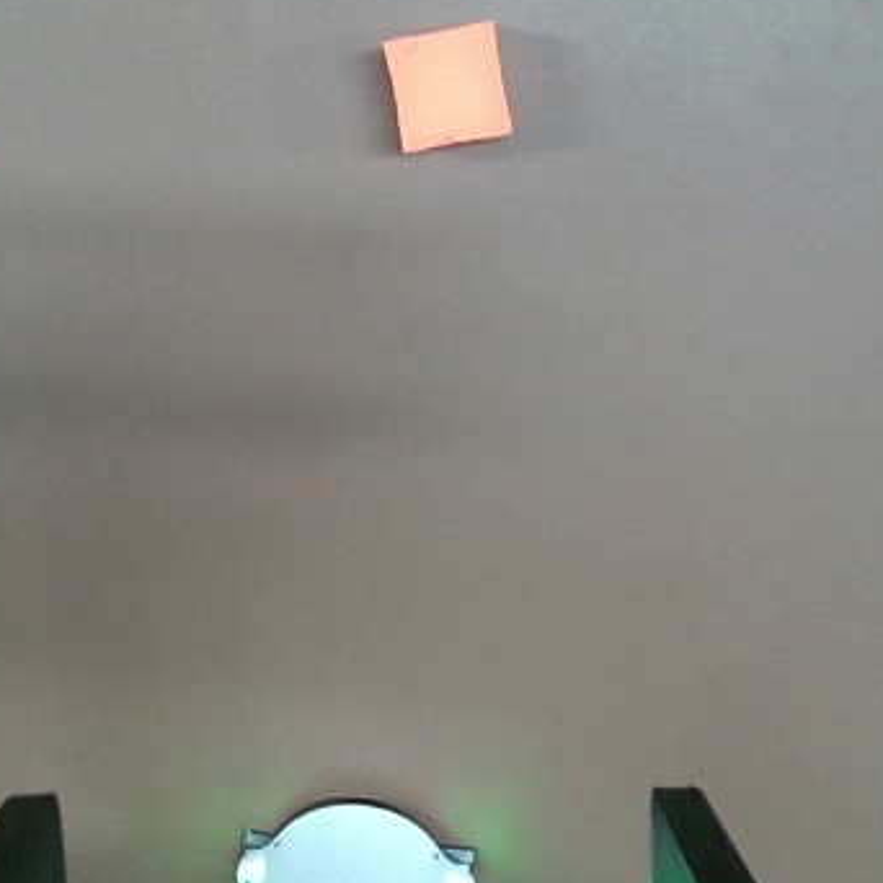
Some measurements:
Measured across, the orange block comes to 62 mm.
